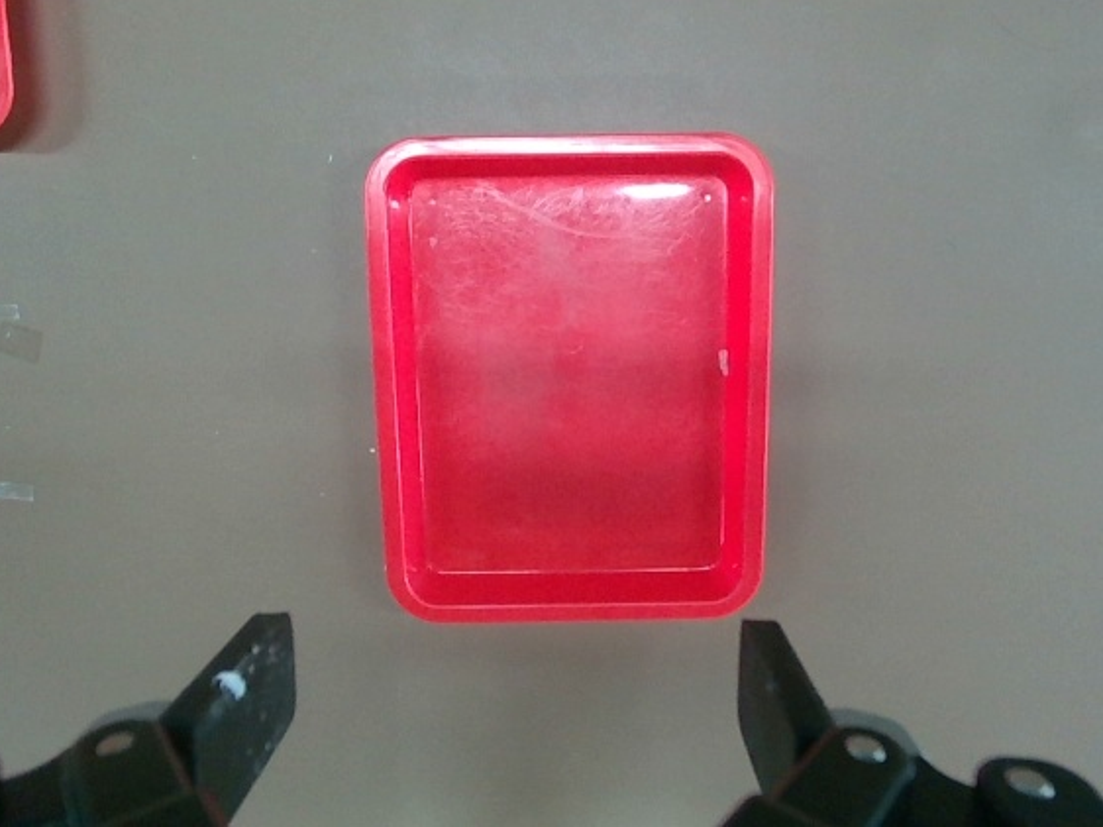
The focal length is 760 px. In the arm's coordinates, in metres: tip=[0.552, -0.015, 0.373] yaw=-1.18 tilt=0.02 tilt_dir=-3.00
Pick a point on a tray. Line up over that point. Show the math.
Tray: pixel (572, 285)
Going straight down, the gripper lands at: (556, 370)
Gap right in the picture ≈ 0.013 m
Gap up in the picture ≈ 0.060 m
Picture right, in the arm's axes = (cos(yaw), sin(yaw)) = (cos(-1.18), sin(-1.18)) = (0.381, -0.925)
Picture up, in the arm's axes = (-sin(yaw), cos(yaw)) = (0.925, 0.381)
Move = gap right × picture right + gap up × picture up = 0.013 × (0.381, -0.925) + 0.060 × (0.925, 0.381) = (0.060, 0.011) m
Target = tip + move = (0.552, -0.015) + (0.060, 0.011) = (0.612, -0.004) m
Distance to move = √(0.060² + 0.011²) = 0.061 m
Lined up before the move (within 0.02 m)? 0.061 ≥ 0.02, so no
